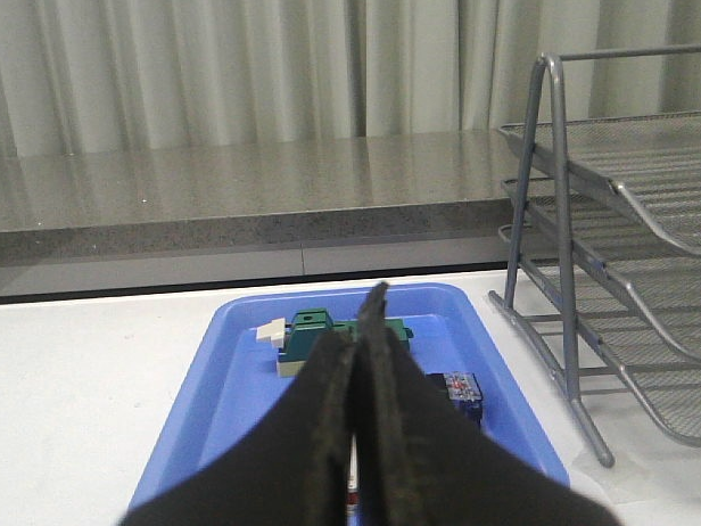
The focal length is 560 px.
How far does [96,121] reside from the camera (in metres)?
1.223

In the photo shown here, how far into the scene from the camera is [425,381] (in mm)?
94

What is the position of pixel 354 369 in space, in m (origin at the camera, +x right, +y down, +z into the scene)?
(0.001, 0.021, 0.110)

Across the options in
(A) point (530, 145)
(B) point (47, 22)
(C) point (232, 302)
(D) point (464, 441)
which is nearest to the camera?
(D) point (464, 441)

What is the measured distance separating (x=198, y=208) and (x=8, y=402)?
1.023 feet

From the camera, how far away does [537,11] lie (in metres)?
1.206

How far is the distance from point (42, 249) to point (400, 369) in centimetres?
71.0

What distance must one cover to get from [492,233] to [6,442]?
54.8 centimetres

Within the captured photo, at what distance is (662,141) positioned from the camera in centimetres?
60.2

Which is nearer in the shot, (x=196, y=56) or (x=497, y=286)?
(x=497, y=286)

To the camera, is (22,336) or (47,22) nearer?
(22,336)

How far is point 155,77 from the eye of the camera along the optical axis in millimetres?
1199

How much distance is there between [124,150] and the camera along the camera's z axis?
125.3cm

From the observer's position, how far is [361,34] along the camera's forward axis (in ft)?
3.905

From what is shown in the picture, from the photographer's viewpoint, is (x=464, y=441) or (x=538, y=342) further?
(x=538, y=342)

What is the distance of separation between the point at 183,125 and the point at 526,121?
0.965 meters

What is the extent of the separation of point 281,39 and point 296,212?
0.632 metres

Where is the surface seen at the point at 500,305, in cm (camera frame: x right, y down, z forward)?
(16.2, 4.6, 60.6)

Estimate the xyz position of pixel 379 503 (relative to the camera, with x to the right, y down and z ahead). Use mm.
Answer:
(4, 32, 77)

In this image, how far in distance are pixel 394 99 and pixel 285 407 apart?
1.232 meters

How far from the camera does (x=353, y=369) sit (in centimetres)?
10.9

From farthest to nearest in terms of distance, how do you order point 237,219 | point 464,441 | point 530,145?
point 237,219 > point 530,145 > point 464,441

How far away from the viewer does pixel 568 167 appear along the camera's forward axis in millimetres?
405
